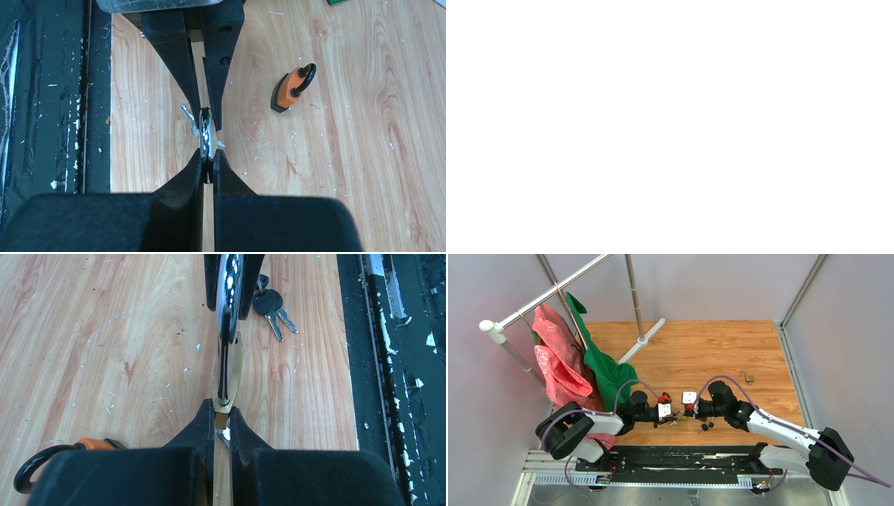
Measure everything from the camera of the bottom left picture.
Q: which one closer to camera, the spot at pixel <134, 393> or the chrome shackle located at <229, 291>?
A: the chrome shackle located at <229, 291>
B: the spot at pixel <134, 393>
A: A
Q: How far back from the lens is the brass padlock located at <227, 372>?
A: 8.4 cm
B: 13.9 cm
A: A
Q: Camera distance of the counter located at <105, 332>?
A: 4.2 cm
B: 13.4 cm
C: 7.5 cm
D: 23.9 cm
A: D
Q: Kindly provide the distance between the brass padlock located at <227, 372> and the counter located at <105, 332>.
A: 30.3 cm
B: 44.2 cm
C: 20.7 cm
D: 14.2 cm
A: C
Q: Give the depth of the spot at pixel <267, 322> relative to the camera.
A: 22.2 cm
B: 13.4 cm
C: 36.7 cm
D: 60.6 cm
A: A
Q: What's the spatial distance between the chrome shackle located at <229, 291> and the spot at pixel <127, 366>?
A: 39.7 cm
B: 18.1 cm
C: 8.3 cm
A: B
